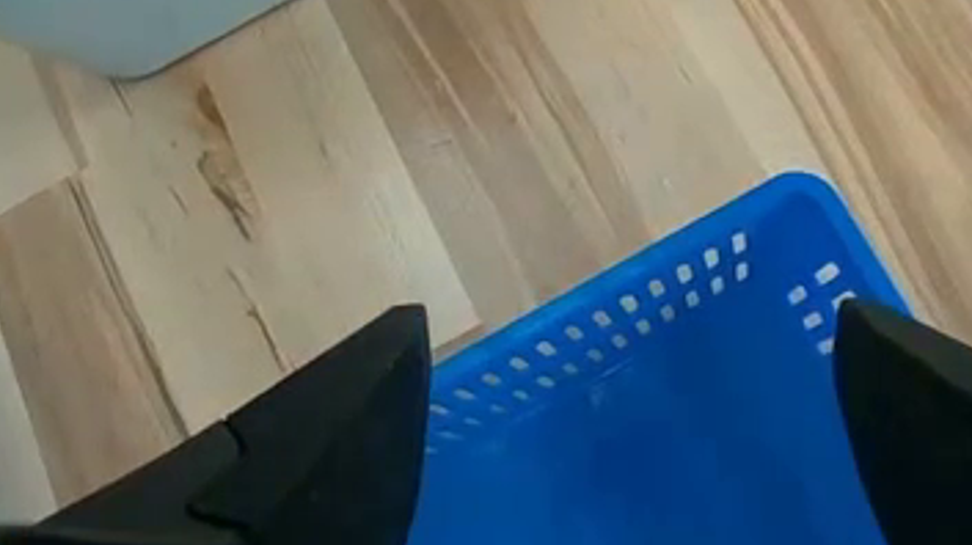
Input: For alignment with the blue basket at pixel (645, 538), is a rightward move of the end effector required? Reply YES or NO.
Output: YES
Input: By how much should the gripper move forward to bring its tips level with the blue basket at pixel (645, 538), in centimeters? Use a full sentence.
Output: The gripper's remaining advance to be level with the blue basket at pixel (645, 538) is 8.8 cm.
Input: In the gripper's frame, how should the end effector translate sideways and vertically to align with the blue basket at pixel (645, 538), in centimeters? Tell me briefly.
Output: Move 1.2 cm to the right and 11.1 cm down.
